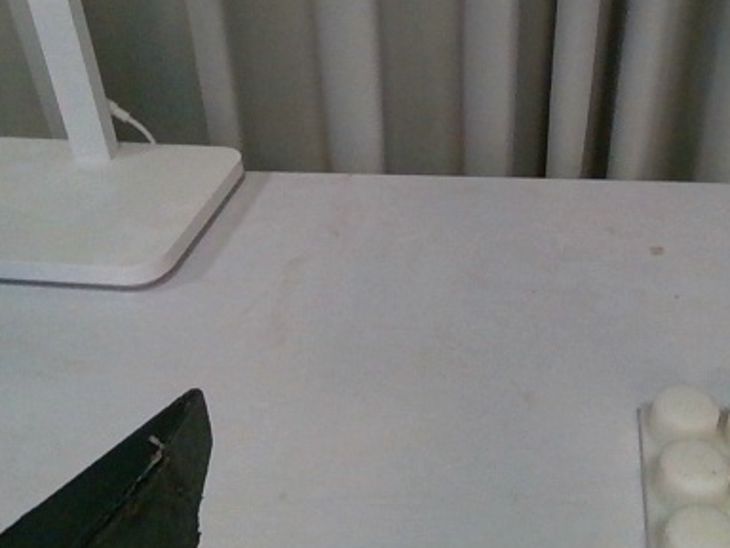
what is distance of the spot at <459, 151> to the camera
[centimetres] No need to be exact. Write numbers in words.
Fifty-eight centimetres
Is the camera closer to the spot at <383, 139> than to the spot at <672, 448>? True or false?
False
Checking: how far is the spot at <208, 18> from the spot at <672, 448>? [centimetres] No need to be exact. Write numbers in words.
Forty-two centimetres
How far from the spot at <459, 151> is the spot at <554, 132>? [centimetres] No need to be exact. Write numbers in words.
Eight centimetres
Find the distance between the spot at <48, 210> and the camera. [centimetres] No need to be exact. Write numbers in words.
Fifty centimetres
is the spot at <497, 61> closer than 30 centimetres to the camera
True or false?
False
